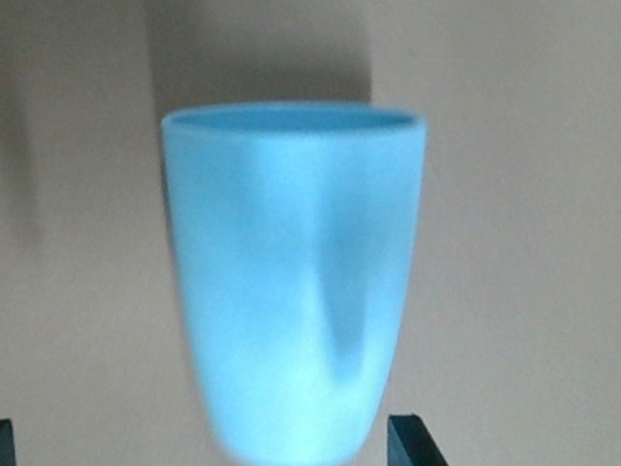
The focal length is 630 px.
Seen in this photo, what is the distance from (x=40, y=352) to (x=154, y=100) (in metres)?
0.106

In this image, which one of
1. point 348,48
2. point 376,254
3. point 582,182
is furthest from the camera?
point 582,182

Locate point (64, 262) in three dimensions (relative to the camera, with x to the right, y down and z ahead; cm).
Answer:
(-9.2, 1.1, 22.9)

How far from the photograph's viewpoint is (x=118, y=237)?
23.0 centimetres

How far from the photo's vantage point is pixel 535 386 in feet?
0.863

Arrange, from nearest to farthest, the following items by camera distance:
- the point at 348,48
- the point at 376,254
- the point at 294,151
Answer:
the point at 294,151, the point at 376,254, the point at 348,48

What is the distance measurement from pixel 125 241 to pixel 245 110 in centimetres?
6.9

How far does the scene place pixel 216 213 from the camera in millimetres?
185

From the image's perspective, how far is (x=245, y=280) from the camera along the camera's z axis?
0.189 meters

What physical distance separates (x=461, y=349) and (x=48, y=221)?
16.5 centimetres

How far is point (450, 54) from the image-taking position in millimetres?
228

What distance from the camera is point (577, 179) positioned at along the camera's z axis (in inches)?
9.69

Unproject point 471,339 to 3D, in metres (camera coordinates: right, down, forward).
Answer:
(0.062, 0.041, 0.255)

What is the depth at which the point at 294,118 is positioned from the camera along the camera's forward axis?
207mm

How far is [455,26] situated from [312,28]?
0.050 m

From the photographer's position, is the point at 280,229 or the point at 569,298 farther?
the point at 569,298

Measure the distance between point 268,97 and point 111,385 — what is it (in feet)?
0.411

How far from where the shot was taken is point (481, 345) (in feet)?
0.841

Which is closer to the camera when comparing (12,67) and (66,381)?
(12,67)

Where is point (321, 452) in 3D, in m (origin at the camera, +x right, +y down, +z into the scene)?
(0.003, 0.070, 0.207)

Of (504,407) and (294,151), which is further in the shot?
(504,407)

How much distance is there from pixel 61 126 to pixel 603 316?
219 mm

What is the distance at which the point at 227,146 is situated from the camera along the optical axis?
0.576 feet
